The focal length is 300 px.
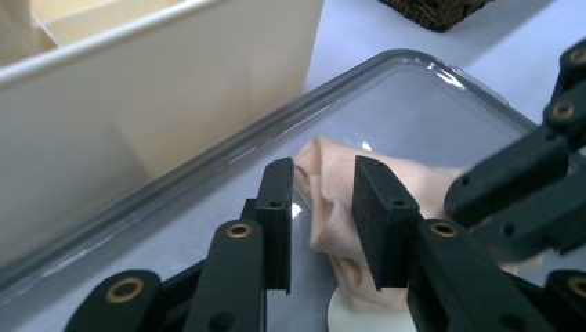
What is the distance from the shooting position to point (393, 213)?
0.228ft

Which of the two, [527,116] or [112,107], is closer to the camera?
[112,107]

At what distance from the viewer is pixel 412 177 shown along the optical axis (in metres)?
0.101

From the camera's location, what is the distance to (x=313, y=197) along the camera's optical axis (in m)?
0.109

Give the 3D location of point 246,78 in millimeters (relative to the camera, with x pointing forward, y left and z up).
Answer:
(134, 21, 39)

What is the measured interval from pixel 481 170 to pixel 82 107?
0.127 metres

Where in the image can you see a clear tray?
(415, 104)

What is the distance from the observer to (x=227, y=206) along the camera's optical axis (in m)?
0.138

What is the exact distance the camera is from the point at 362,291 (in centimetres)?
11.1

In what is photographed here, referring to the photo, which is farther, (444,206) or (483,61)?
(483,61)

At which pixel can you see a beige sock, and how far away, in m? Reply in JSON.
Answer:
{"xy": [325, 187], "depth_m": 0.104}

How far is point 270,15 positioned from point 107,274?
122 millimetres

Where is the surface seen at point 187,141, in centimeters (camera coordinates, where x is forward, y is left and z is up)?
(13.6, 4.8, 1.1)

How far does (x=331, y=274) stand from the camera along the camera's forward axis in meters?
0.125

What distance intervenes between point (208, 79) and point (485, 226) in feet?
0.359

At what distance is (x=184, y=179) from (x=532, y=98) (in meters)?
0.217

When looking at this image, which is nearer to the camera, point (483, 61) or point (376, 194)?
point (376, 194)

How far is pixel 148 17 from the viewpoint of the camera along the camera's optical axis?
85 millimetres

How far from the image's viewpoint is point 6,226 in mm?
101
